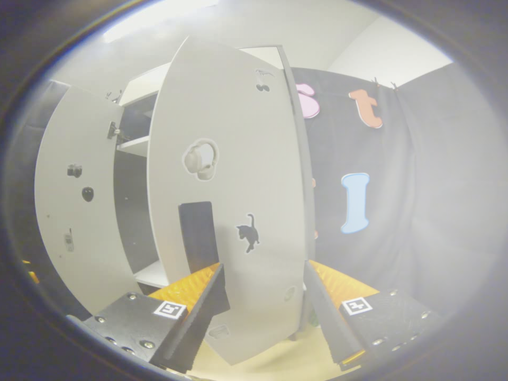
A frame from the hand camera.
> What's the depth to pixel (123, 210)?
about 0.401 m
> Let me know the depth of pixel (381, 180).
about 0.666 m
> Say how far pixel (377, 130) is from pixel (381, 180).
about 0.301 m
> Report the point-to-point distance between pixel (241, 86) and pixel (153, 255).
about 0.656 m
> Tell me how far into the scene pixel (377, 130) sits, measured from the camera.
about 0.658 m
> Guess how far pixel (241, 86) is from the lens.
about 0.245 m
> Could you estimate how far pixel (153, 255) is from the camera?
about 0.514 m
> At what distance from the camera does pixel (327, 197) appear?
about 0.686 m
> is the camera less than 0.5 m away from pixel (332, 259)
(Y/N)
N
